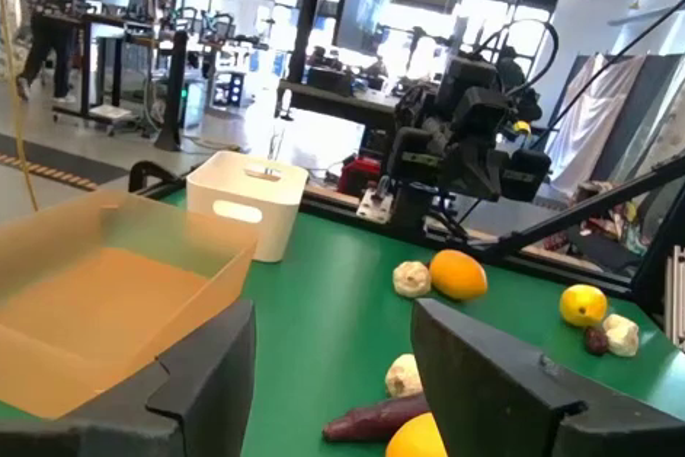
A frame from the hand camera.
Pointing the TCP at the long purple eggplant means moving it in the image down.
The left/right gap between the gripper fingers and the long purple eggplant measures 4.5 cm right.
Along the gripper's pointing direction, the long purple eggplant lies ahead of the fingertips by 17.3 cm.
